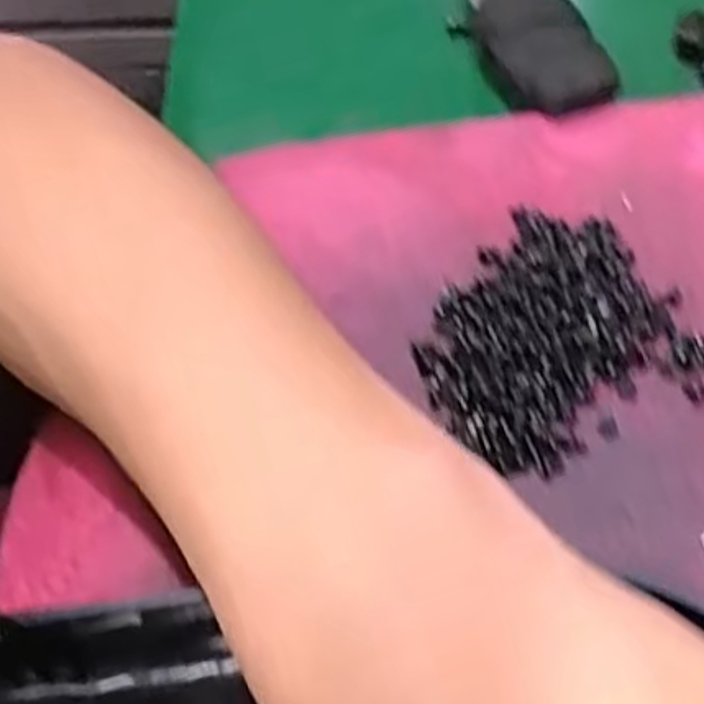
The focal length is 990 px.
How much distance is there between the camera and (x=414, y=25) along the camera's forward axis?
1.085 ft

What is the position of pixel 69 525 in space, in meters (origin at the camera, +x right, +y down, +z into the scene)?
(-0.070, 0.044, 0.257)

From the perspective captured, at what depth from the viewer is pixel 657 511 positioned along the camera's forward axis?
236 mm

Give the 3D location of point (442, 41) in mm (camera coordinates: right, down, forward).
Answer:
(30, -98, 326)

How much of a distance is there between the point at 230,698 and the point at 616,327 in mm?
132

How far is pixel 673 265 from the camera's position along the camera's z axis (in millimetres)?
266

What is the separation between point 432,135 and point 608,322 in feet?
0.267

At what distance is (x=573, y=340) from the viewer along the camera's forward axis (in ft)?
0.833

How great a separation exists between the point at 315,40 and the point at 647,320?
0.148 metres

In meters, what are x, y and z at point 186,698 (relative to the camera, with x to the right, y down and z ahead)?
(-0.036, 0.075, 0.215)

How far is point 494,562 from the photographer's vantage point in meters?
0.153

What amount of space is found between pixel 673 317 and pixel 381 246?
82 millimetres

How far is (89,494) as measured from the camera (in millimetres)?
259

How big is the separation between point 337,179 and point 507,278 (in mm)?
60

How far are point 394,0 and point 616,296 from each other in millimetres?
135

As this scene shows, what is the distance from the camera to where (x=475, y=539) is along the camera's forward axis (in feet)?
0.508

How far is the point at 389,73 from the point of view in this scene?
328 millimetres

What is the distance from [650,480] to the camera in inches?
9.40
